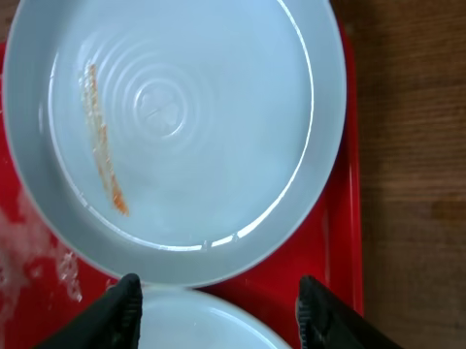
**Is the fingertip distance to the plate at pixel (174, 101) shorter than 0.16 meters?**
Yes

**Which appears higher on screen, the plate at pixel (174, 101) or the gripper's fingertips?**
The plate at pixel (174, 101)

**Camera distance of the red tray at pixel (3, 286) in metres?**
0.227 meters

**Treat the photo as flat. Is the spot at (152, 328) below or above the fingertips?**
Below

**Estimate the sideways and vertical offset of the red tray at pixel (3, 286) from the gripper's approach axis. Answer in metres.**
Left 0.158 meters / down 0.098 meters

